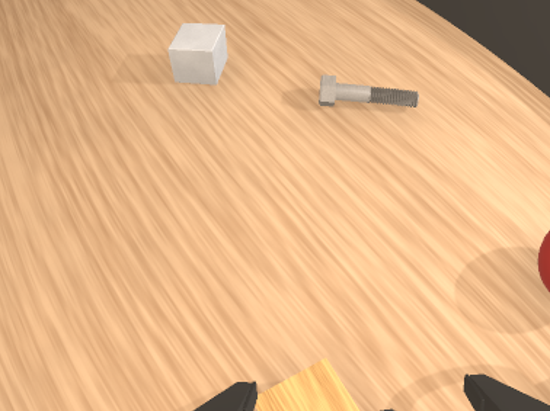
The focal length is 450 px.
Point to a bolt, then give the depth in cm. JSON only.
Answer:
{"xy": [363, 93], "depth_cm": 37.7}

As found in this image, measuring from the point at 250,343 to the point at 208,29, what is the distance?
0.922 feet

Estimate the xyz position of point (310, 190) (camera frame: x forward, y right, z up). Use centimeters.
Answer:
(34.4, 2.7, 1.1)

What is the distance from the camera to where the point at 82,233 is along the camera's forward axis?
0.33 metres

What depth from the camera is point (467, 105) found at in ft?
1.30

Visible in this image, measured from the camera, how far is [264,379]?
26.8 cm

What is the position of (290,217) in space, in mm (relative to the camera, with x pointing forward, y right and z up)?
(332, 11, -9)

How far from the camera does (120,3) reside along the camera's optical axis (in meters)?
0.50

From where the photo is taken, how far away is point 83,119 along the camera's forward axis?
39.3 centimetres

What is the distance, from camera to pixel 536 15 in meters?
0.45

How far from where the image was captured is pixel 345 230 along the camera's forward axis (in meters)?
0.33

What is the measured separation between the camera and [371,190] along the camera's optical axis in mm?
343
